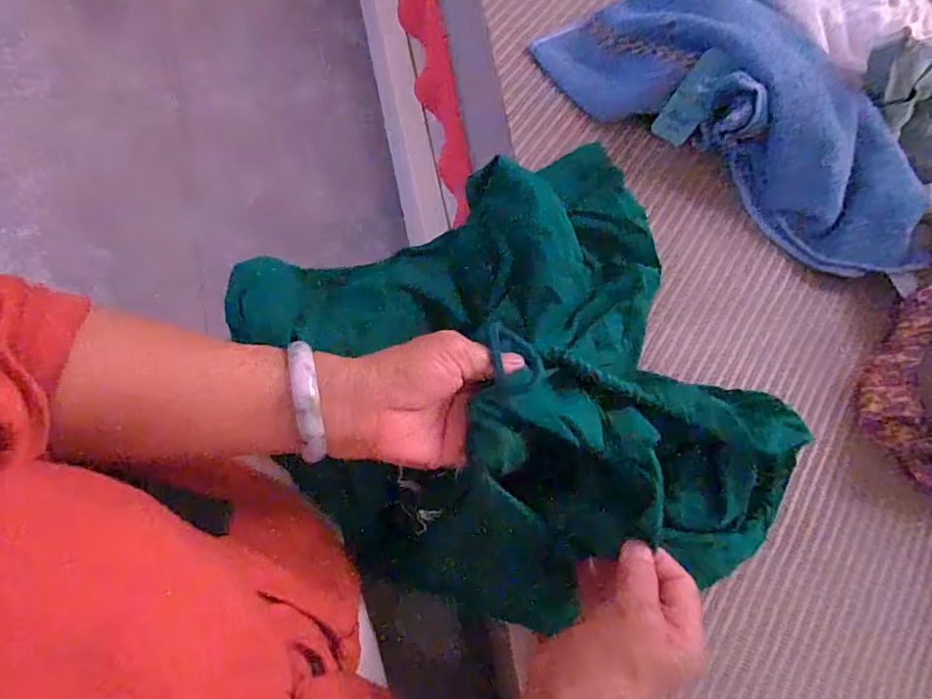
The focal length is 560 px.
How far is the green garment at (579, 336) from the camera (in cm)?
40.9
